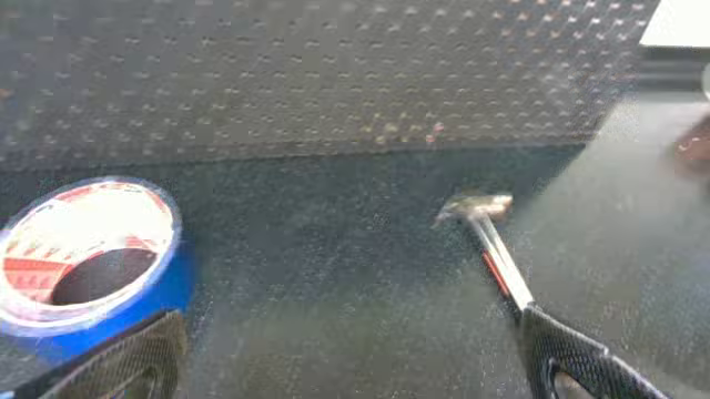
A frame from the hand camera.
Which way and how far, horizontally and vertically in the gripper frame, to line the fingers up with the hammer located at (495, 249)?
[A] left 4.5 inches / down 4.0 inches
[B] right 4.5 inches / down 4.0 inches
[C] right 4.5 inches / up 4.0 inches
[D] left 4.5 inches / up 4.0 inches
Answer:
B
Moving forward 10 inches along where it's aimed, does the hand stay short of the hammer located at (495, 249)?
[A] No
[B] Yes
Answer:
A
